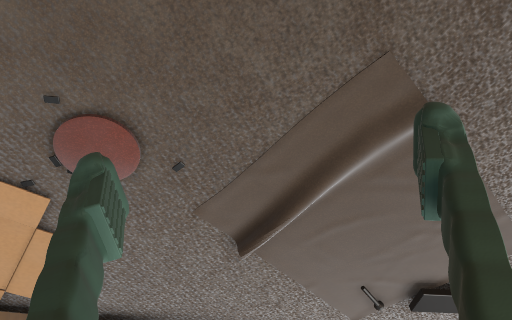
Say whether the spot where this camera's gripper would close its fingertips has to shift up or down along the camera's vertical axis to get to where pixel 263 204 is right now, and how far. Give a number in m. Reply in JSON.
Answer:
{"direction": "down", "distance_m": 0.056}

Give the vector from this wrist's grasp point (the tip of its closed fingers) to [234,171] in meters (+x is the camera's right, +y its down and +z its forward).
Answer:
(-0.028, 0.013, 0.301)

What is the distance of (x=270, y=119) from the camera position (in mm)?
434

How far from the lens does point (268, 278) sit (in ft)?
2.028

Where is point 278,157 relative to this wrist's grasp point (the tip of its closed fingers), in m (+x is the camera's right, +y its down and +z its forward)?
(0.023, -0.003, 0.290)

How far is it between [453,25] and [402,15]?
0.051 metres

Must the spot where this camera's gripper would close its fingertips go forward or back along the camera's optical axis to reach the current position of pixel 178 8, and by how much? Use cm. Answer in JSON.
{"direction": "forward", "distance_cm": 17.9}

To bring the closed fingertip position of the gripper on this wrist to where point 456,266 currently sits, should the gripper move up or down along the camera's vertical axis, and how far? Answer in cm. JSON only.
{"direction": "down", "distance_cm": 2.6}

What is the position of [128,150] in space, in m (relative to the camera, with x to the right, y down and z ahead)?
(-0.138, -0.010, 0.440)

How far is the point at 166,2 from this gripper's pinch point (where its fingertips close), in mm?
236

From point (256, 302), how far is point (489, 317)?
0.614 m

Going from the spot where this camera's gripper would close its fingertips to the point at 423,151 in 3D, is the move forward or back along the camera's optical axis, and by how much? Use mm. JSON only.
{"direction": "back", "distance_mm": 38}

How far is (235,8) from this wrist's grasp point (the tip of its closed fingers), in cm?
22.6

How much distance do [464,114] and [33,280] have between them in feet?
1.979

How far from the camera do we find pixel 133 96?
0.408 metres

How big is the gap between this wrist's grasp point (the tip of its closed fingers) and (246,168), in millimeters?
300

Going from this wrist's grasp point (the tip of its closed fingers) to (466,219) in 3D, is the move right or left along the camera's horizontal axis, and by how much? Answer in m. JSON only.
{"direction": "right", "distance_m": 0.052}

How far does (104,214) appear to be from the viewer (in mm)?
145

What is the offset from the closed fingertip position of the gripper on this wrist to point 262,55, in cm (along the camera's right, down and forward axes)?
(0.3, -10.0, 21.1)

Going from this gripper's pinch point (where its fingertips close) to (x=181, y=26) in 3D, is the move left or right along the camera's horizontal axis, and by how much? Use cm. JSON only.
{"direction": "left", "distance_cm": 7.0}
